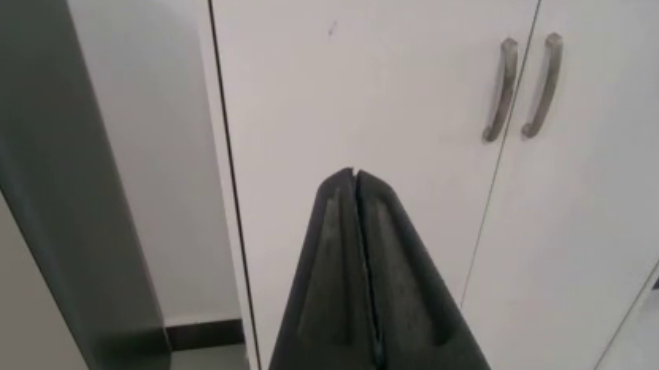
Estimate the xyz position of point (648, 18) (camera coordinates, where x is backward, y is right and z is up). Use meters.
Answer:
(-0.361, 0.216, 0.113)

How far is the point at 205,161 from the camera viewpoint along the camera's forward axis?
0.636 m

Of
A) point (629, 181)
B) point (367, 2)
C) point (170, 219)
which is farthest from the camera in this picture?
point (170, 219)

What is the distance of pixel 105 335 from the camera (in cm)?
51.8

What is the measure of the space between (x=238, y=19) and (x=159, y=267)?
1.647 feet

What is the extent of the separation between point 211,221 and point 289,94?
0.380 meters

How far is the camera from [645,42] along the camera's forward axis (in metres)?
0.372

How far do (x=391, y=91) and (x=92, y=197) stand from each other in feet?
1.102

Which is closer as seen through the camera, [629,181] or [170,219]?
[629,181]

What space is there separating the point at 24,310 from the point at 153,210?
25.6cm

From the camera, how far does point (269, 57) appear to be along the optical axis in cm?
33.6

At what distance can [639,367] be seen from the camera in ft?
2.567

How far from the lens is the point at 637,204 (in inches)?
18.63

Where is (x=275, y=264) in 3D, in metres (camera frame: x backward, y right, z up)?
(-0.445, -0.047, -0.069)

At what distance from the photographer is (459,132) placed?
1.290 ft

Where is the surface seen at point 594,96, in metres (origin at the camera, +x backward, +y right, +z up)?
(-0.393, 0.197, 0.066)

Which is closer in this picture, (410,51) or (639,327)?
(410,51)

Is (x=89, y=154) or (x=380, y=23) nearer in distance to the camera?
(x=380, y=23)

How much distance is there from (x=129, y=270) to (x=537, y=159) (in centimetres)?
48.1

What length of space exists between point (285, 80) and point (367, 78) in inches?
2.20

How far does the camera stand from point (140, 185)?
64.0cm

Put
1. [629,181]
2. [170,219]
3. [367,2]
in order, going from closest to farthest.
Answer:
[367,2], [629,181], [170,219]

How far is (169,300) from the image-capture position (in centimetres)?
77.3
